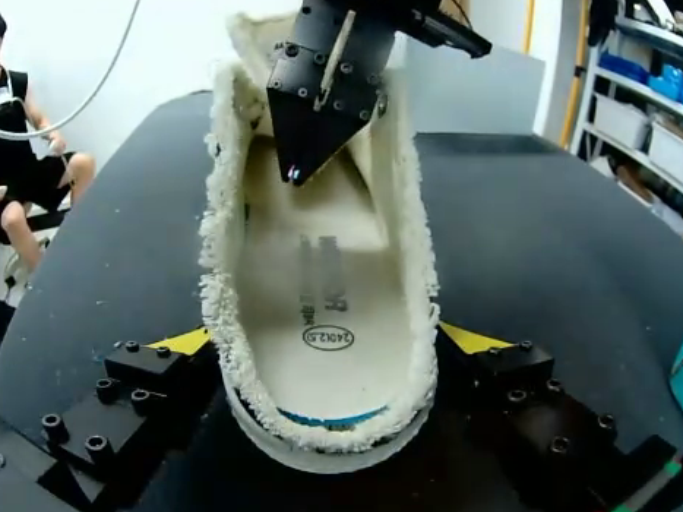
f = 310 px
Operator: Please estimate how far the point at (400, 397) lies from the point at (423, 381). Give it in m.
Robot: Looks like 0.008 m.
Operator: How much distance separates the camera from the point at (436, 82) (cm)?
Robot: Estimated at 33.1 cm.
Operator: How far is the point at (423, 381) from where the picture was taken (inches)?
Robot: 3.3 in, roughly.
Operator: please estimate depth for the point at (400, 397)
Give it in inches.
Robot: The point at (400, 397) sits about 3.3 in away.
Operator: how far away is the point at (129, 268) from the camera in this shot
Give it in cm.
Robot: Somewhere near 15.4 cm.
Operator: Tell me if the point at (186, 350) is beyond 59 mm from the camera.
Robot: yes
